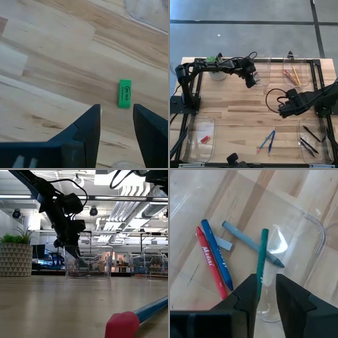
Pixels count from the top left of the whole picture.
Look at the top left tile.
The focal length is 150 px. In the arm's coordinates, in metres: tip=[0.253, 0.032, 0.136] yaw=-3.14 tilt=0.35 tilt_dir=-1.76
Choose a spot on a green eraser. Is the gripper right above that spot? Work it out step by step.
Green eraser: pixel (125, 93)
Where the gripper would land: (104, 94)
Offset right in the picture ~ 0.035 m
Offset up in the picture ~ 0.002 m
Picture right, in the arm's axes = (cos(yaw), sin(yaw)) = (cos(-3.14), sin(-3.14)) = (-1.000, -0.002)
Picture up, in the arm's axes = (-sin(yaw), cos(yaw)) = (0.002, -1.000)
Move = offset right * picture right + offset up * picture up = 0.035 * (-1.000, -0.002) + 0.002 * (0.002, -1.000) = (-0.035, -0.002) m
New position = tip + move = (0.253, 0.032) + (-0.035, -0.002) = (0.218, 0.030) m
Length of the move = sqrt((-0.035)**2 + (-0.002)**2) = 0.035 m
Lined up (within 0.02 m)? 0.035 >= 0.02, so no
